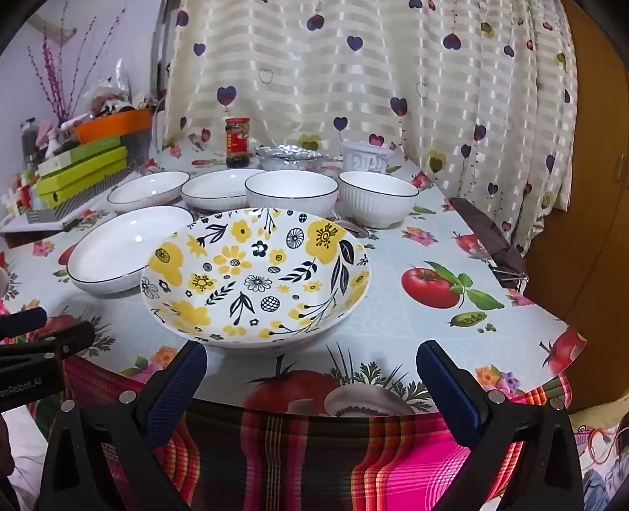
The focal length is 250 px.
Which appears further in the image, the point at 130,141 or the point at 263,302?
the point at 130,141

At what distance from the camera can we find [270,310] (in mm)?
192

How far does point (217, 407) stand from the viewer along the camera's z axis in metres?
0.125

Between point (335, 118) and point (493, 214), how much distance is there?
2.255ft

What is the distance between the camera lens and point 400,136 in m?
0.705

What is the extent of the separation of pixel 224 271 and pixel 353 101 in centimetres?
66.0

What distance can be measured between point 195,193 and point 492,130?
0.924 meters

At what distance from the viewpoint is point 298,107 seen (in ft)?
2.171

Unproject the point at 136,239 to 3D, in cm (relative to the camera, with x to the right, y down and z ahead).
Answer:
(-23.9, -2.5, 27.5)

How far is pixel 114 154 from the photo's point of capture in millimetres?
506

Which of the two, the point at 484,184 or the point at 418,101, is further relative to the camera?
the point at 484,184

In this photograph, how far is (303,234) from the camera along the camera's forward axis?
0.815ft

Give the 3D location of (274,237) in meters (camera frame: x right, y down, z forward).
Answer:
(-0.041, -0.018, 0.255)

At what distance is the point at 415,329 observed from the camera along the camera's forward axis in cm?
19.6

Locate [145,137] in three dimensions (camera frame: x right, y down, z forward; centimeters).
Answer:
(-60.0, -43.7, 68.0)

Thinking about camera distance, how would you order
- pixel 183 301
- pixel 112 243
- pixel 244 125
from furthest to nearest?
pixel 244 125 > pixel 112 243 > pixel 183 301

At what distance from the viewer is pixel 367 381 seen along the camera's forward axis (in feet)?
0.495

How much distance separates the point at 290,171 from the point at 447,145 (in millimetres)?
600

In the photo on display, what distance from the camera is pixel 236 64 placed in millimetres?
557

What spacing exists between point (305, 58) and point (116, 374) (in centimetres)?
82.0

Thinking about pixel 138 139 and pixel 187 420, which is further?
pixel 138 139

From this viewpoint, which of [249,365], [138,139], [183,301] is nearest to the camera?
[249,365]

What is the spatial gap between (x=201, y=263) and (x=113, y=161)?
617 mm
